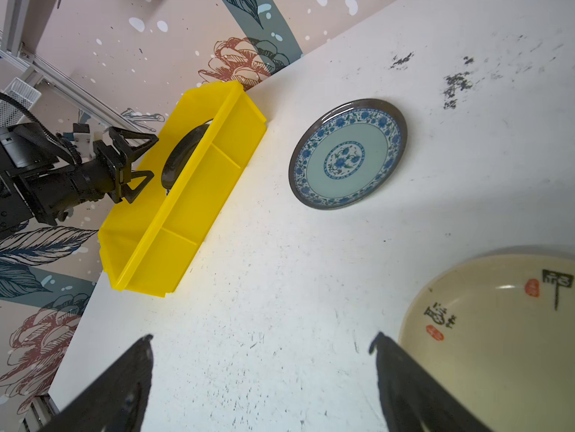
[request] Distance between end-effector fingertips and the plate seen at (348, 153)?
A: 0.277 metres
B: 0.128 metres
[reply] A
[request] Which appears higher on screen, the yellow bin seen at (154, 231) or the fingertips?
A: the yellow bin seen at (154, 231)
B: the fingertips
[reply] A
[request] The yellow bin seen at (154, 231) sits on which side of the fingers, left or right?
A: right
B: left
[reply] B
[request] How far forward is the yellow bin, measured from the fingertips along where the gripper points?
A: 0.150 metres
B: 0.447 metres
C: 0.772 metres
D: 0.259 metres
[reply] D
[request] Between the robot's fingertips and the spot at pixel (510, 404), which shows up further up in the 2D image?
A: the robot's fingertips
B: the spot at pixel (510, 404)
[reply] A
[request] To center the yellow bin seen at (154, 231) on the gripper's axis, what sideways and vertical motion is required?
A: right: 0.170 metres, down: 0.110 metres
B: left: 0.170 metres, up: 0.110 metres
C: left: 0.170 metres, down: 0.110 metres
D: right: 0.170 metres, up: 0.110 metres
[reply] C
